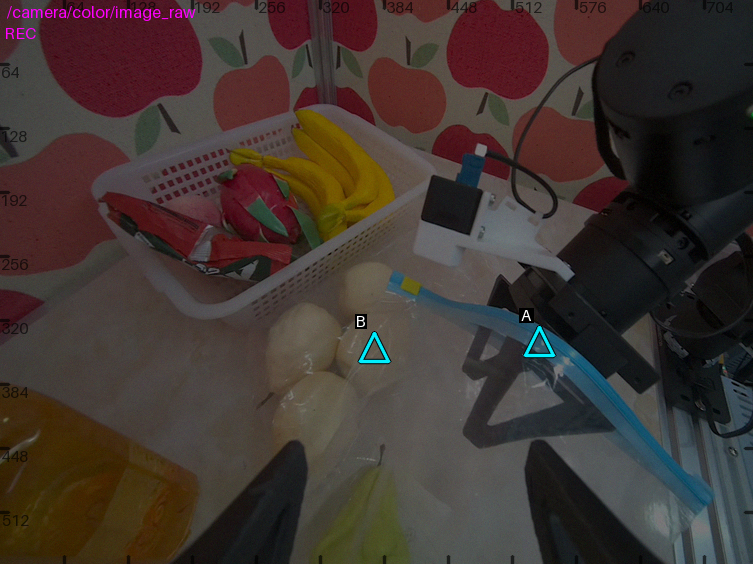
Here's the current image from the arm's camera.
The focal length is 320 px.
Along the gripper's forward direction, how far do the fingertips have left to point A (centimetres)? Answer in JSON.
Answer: {"result_cm": 5.7}
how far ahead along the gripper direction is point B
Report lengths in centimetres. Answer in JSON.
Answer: {"result_cm": 19.6}
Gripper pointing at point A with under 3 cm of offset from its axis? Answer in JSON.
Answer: {"result": false}
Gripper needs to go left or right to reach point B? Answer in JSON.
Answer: {"result": "left"}
